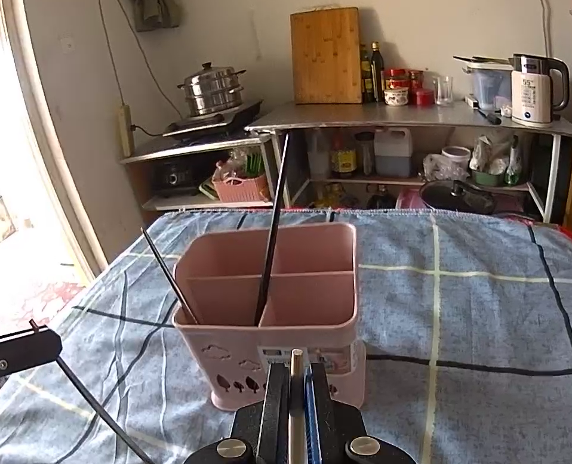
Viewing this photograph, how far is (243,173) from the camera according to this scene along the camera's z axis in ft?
4.77

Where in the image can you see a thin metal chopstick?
(100, 413)

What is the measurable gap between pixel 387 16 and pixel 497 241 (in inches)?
50.50

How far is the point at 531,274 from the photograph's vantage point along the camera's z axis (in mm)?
401

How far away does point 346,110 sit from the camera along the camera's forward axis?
1.39 meters

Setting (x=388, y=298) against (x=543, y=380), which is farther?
(x=388, y=298)

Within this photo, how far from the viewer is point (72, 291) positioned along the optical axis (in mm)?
1918

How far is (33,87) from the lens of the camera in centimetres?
114.1

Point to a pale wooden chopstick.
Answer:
[294,455]

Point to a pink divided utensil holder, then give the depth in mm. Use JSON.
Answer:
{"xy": [271, 312], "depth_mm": 295}

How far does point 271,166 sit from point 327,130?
360mm

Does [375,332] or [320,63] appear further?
[320,63]

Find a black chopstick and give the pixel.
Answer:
(273, 234)

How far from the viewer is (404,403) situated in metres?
0.29

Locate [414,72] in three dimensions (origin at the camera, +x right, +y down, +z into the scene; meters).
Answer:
(0.529, -0.691, 1.389)

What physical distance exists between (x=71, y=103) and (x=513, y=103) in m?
1.64

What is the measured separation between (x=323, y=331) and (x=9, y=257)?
3601mm

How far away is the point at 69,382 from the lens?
37.6cm

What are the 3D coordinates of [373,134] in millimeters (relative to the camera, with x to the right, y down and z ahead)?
(371, -428, 1522)

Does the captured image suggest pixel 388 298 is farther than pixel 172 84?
No

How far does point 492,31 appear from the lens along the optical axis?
1193 mm
